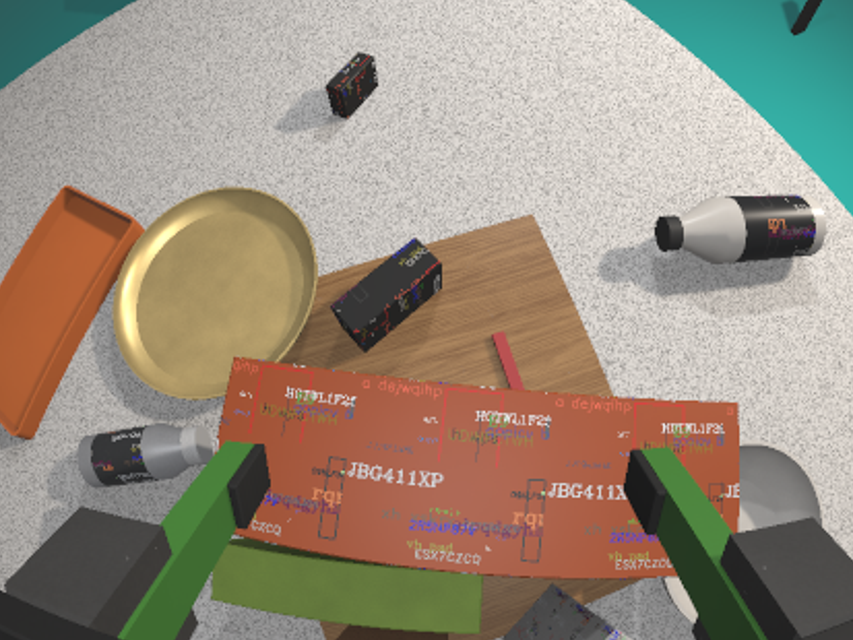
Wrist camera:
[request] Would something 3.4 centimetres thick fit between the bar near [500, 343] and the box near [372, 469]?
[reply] Nope.
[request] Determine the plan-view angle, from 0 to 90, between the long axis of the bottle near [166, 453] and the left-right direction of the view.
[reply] 13°.
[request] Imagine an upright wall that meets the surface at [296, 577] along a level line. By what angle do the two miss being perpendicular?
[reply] 0°.
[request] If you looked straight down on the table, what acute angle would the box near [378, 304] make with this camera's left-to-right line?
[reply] 42°.
